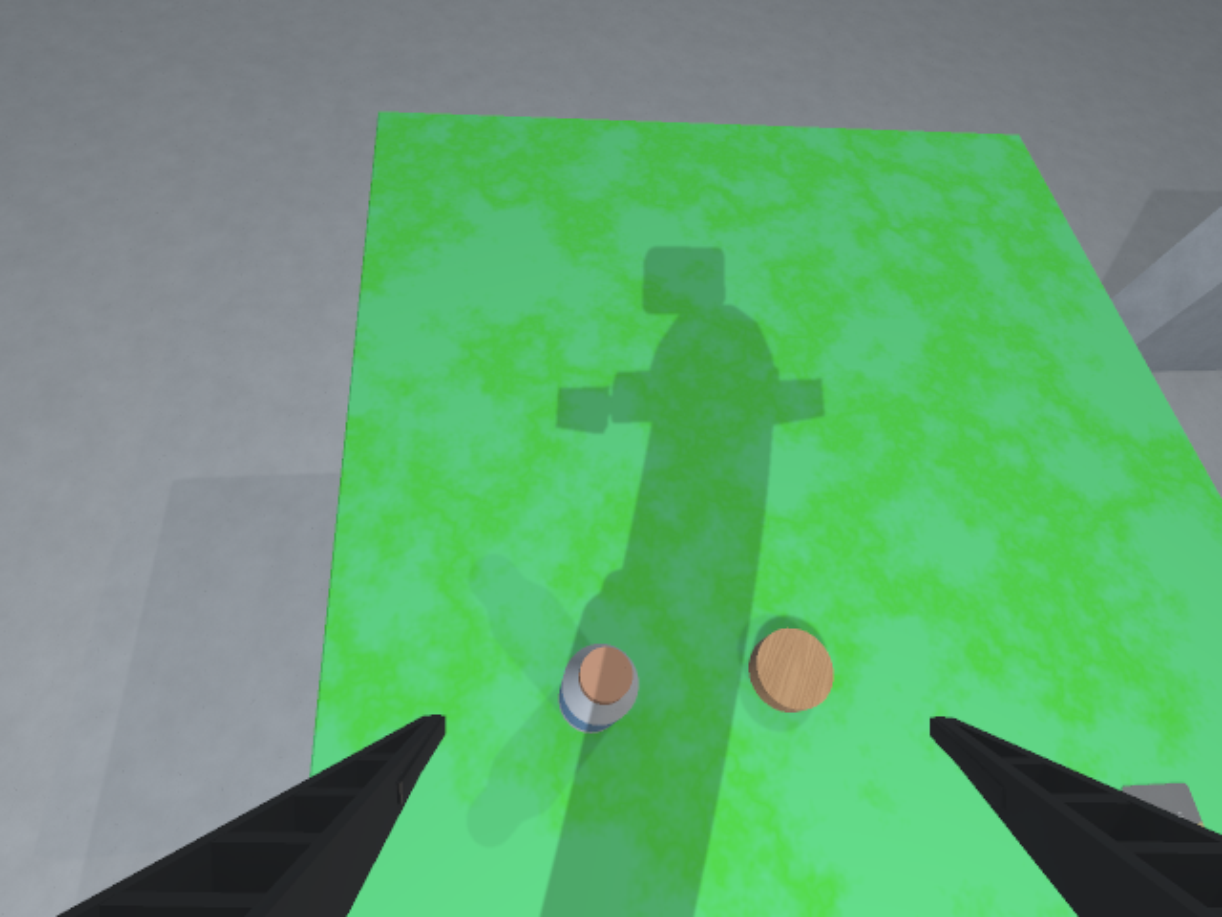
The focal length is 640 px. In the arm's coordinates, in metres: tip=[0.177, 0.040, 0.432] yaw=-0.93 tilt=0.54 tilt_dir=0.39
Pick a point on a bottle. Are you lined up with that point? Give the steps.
Bottle: at (598, 688)
Spot straight below the gripper: (583, 765)
Error right in the picture ≈ 0.001 m
Error up in the picture ≈ 0.036 m
Picture right, in the arm's axes = (cos(yaw), sin(yaw)) = (cos(-0.93), sin(-0.93)) = (0.598, -0.802)
Picture up, in the arm's axes = (-sin(yaw), cos(yaw)) = (0.802, 0.598)
Move = error right · picture right + error up · picture up = 0.001 · (0.598, -0.802) + 0.036 · (0.802, 0.598) = (0.029, 0.021) m
Goal = tip + move = (0.177, 0.040) + (0.029, 0.021) = (0.206, 0.061) m
Length of the move = √(0.029² + 0.021²) = 0.036 m
Lined up (within 0.02 m)? 0.036 ≥ 0.02, so no
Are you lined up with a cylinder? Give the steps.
Cylinder: at (791, 671)
Spot straight below the gripper: (583, 765)
Error right in the picture ≈ 0.147 m
Error up in the picture ≈ 0.062 m
Picture right, in the arm's axes = (cos(yaw), sin(yaw)) = (cos(-0.93), sin(-0.93)) = (0.598, -0.802)
Picture up, in the arm's axes = (-sin(yaw), cos(yaw)) = (0.802, 0.598)
Move = error right · picture right + error up · picture up = 0.147 · (0.598, -0.802) + 0.062 · (0.802, 0.598) = (0.138, -0.081) m
Goal = tip + move = (0.177, 0.040) + (0.138, -0.081) = (0.315, -0.041) m
Length of the move = √(0.138² + (-0.081)²) = 0.160 m
Lined up (within 0.02 m)? 0.160 ≥ 0.02, so no
